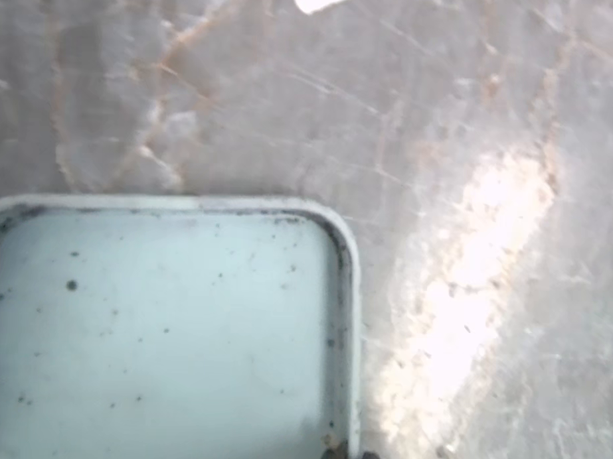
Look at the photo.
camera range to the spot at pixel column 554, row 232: 10.4 cm
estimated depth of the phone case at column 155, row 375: 9.7 cm
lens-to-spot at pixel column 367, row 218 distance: 10.0 cm
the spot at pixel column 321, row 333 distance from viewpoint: 9.9 cm
